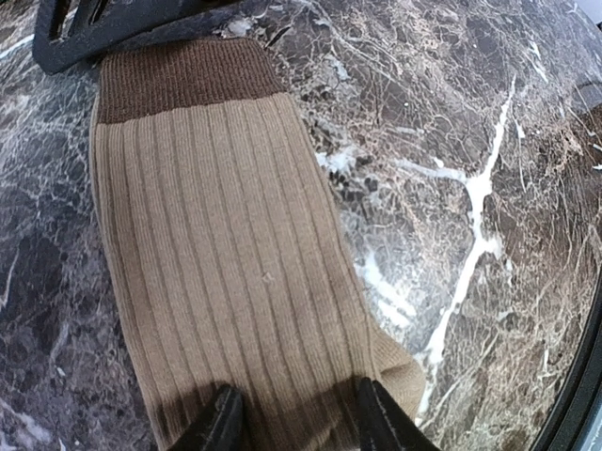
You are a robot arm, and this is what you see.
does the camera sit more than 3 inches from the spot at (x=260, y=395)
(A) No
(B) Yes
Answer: B
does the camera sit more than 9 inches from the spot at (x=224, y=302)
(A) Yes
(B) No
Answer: B
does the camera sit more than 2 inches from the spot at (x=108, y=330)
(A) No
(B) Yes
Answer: B
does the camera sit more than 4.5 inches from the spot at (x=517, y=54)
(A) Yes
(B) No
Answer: A
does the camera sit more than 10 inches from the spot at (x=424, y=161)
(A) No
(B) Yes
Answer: A
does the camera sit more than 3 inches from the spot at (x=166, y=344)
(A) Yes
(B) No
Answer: A
